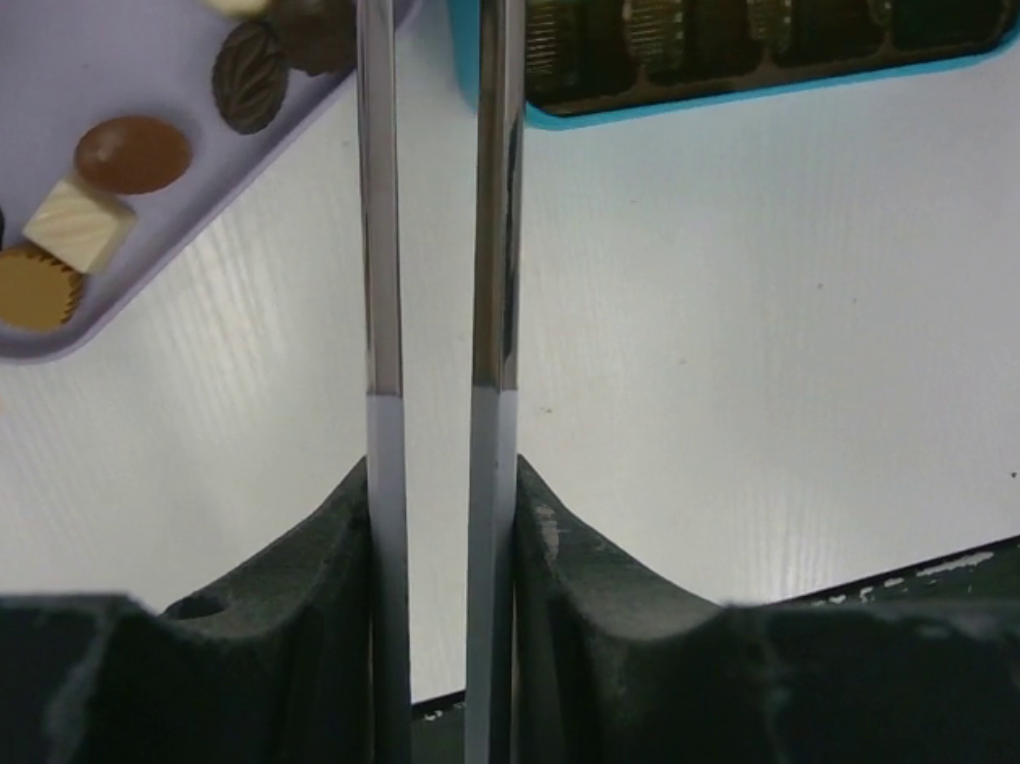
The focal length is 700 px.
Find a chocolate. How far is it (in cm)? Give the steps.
Location: (248, 68)
Edge pixels: (212, 78), (287, 78)
Size in the image = 287 − 212 = 75 px
Actual size ≈ 2.4 cm
Depth = focal length × actual size / size in the image = 700 × 2.4 / 75 = 22.4 cm
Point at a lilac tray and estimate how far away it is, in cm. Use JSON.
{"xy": [96, 52], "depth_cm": 22.9}
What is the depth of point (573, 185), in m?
0.276
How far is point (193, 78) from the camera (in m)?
0.236
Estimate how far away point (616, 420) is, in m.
0.316
